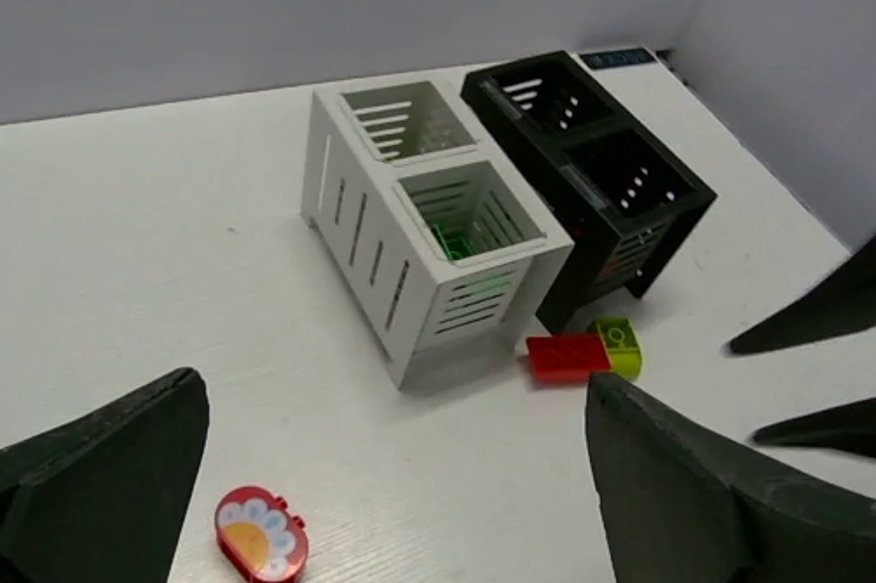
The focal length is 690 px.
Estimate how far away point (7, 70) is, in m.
0.554
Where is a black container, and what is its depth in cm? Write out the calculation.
Location: (623, 189)
Endpoints: (556, 52), (640, 295)
Span in pixels = sqrt((640 - 556)**2 + (295 - 52)**2) = 257 px
True span ~ 22.2 cm
Distance from the camera = focal length * true span / span in pixels = 690 * 22.2 / 257 = 59.6 cm
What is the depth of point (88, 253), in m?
0.527
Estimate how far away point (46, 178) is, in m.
0.561
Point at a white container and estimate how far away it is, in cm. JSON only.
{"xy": [409, 184], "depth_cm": 46.2}
